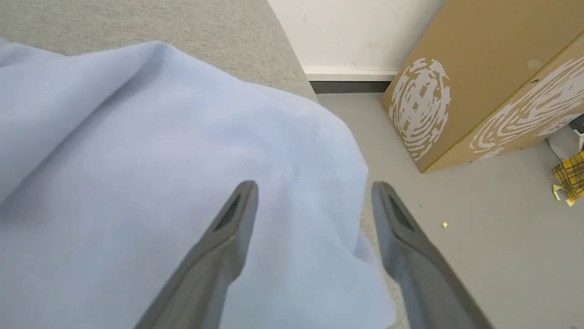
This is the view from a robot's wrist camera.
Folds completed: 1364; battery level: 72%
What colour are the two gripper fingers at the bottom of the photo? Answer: Dark grey
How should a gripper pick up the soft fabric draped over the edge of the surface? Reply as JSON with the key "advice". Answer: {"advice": "Pinch a fold or edge of the fabric gently and lift it slowly so it doesn't snag"}
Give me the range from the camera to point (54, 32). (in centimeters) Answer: 20.4 centimeters
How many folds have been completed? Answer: 1364 folds have been completed.
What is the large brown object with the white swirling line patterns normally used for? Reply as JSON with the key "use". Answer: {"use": "storing or carrying things"}
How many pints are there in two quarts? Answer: There are four pints in two quarts.
